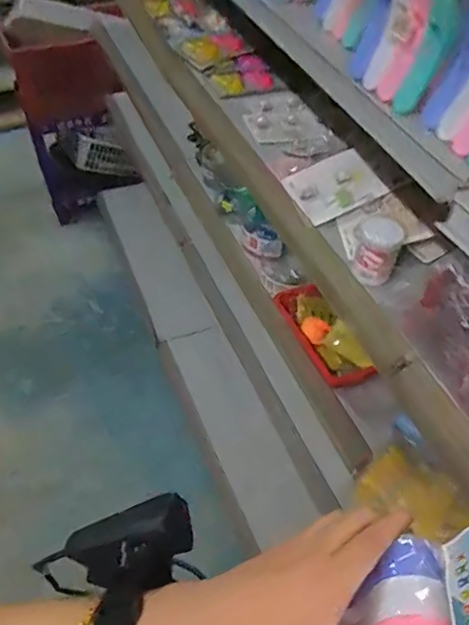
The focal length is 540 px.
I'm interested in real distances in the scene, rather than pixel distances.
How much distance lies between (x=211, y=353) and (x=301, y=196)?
1.143 m

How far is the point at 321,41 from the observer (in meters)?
0.707

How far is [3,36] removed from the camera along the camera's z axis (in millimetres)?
2069

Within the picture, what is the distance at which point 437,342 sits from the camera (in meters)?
0.597

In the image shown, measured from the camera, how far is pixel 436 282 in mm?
521

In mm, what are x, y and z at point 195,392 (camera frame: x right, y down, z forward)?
(-134, 294, 1924)

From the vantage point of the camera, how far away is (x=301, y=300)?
0.969 metres

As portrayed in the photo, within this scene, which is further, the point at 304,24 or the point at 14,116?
the point at 14,116

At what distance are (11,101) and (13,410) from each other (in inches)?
54.00

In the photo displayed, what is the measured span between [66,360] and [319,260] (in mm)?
1296

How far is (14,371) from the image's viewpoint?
73.81 inches

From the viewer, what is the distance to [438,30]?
0.490m

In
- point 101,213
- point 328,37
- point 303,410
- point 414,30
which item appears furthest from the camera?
point 101,213

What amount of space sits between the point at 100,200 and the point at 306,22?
5.826 ft

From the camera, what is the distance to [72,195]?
239.4 centimetres

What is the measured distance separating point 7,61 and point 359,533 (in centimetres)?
227.9

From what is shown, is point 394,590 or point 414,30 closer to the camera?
point 394,590

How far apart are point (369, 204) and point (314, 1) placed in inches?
10.32

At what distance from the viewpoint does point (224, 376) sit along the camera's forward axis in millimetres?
1920

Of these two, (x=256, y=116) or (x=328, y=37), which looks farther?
(x=256, y=116)

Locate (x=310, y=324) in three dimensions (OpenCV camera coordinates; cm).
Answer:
(13.3, 2.6, 93.3)

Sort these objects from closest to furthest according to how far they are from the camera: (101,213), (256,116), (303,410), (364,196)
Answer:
(364,196) → (256,116) → (303,410) → (101,213)

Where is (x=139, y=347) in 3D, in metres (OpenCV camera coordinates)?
(-0.321, 0.131, 1.896)
